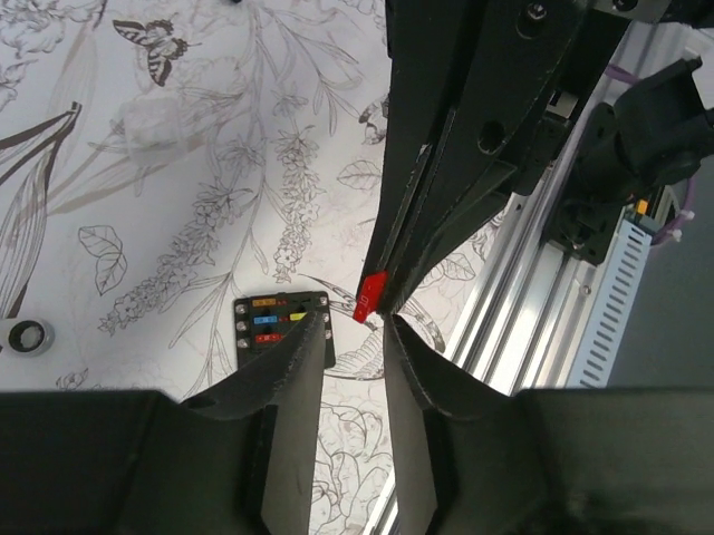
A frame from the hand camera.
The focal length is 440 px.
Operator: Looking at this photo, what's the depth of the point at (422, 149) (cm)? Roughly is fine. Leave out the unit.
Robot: 14
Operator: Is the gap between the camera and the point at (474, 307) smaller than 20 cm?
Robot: nope
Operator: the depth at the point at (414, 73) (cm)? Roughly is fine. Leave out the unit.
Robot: 13
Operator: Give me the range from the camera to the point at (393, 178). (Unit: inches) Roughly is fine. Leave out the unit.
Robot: 6
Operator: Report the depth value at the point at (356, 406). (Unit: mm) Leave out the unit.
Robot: 390
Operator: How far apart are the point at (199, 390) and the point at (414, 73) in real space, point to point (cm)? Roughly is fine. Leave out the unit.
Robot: 33
